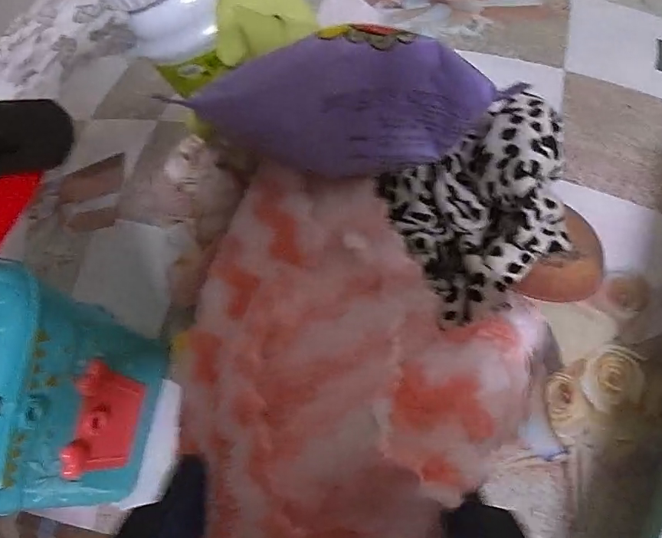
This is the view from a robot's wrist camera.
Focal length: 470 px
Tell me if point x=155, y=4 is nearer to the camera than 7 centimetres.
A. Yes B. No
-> B.
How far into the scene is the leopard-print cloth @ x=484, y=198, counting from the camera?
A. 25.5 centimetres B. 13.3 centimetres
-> B.
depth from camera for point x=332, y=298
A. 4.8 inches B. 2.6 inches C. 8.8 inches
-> A.
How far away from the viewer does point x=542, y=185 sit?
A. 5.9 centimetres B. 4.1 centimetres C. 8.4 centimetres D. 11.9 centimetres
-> D.
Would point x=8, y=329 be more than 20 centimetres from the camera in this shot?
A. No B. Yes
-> A.
